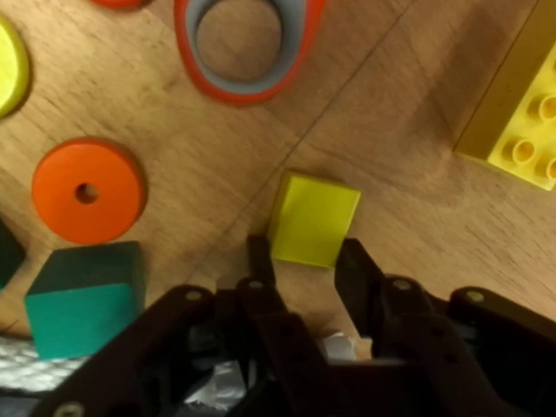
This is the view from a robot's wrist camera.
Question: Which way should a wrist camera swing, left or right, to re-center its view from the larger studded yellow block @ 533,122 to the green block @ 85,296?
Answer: left

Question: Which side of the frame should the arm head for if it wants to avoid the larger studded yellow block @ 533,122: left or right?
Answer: left

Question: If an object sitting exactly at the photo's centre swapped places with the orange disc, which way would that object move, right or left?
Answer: left

